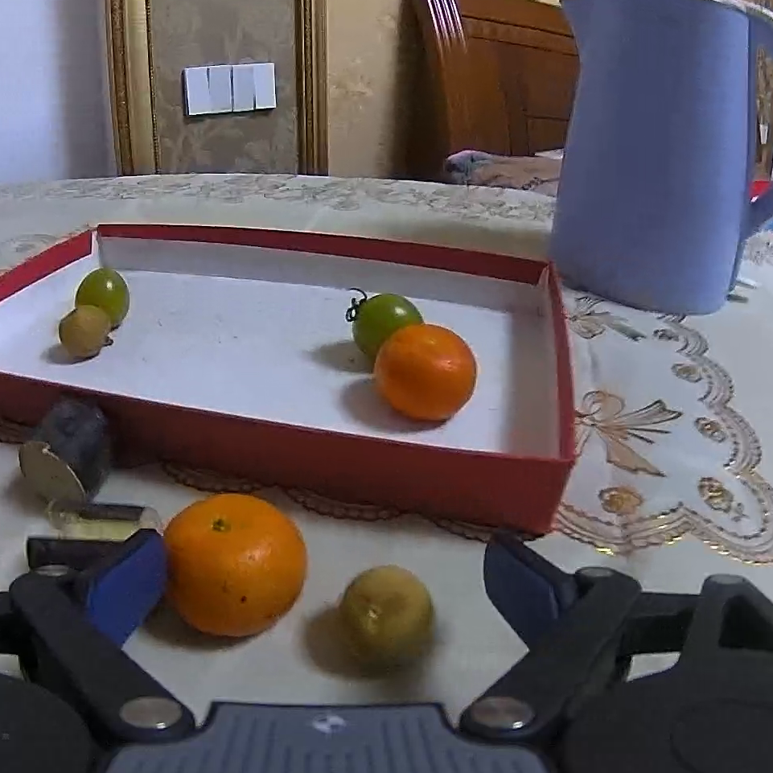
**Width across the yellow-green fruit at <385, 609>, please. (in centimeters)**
2.5

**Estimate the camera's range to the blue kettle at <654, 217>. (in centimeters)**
34.1

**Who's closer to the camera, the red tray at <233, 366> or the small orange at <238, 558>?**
small orange

